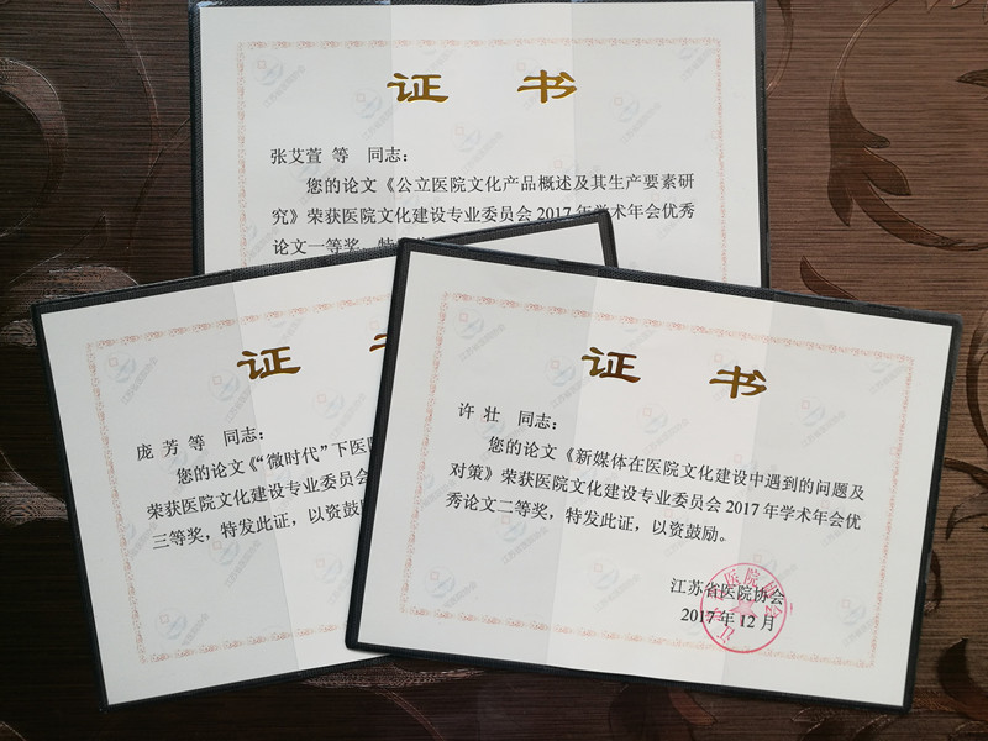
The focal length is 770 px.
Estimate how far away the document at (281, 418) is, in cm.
41.0
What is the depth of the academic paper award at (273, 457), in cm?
41.0
